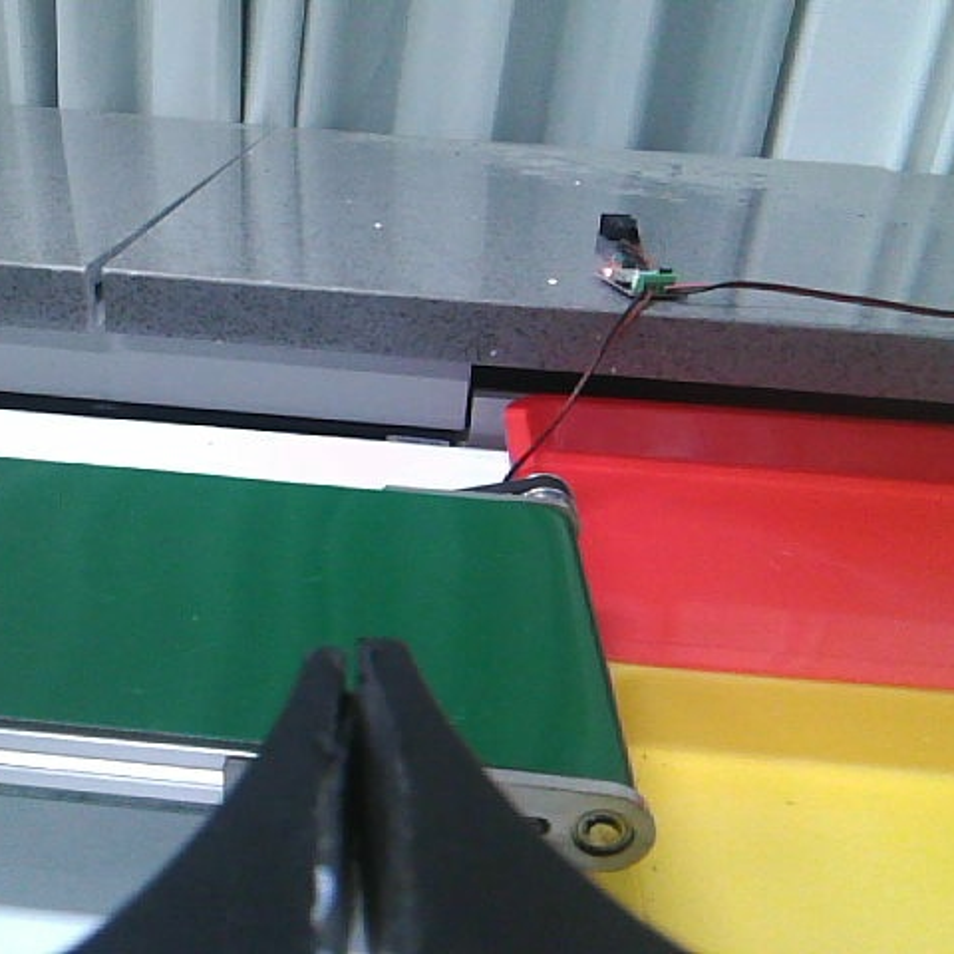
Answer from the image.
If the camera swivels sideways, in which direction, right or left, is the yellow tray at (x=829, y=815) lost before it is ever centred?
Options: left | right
left
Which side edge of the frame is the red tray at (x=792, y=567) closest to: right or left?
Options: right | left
right
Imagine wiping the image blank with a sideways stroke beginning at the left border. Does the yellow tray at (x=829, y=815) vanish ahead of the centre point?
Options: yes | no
no
